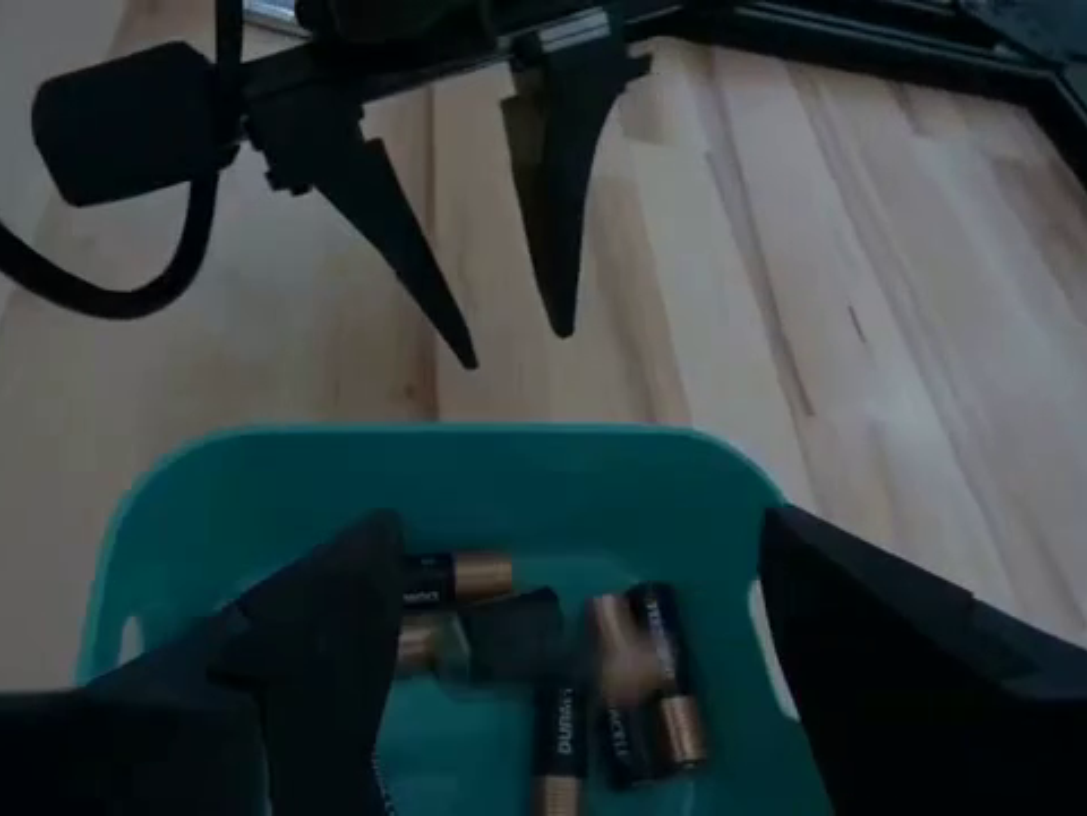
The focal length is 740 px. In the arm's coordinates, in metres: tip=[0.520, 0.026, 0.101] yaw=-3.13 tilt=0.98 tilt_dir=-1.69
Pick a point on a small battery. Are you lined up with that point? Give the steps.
Small battery: at (562, 701)
Going straight down, the gripper lands at: (462, 707)
Error right in the picture: about 0.025 m
Error up in the picture: about 0.001 m
Picture right, in the arm's axes = (cos(yaw), sin(yaw)) = (cos(-3.13), sin(-3.13)) = (-1.000, -0.012)
Picture up, in the arm's axes = (-sin(yaw), cos(yaw)) = (0.012, -1.000)
Move = error right * picture right + error up * picture up = 0.025 * (-1.000, -0.012) + 0.001 * (0.012, -1.000) = (-0.025, -0.001) m
Target = tip + move = (0.520, 0.026) + (-0.025, -0.001) = (0.495, 0.025) m
Length of the move = sqrt((-0.025)^2 + (-0.001)^2) = 0.025 m
Lined up (within 0.02 m)? 0.025 >= 0.02, so no
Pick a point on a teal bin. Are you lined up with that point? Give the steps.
Teal bin: at (621, 506)
Going straight down, the gripper lands at: (462, 707)
Error right in the picture: about 0.039 m
Error up in the picture: about 0.049 m
Picture right, in the arm's axes = (cos(yaw), sin(yaw)) = (cos(-3.13), sin(-3.13)) = (-1.000, -0.012)
Picture up, in the arm's axes = (-sin(yaw), cos(yaw)) = (0.012, -1.000)
Move = error right * picture right + error up * picture up = 0.039 * (-1.000, -0.012) + 0.049 * (0.012, -1.000) = (-0.038, -0.049) m
Target = tip + move = (0.520, 0.026) + (-0.038, -0.049) = (0.482, -0.023) m
Length of the move = sqrt((-0.038)^2 + (-0.049)^2) = 0.062 m
Lined up (within 0.02 m)? 0.062 >= 0.02, so no
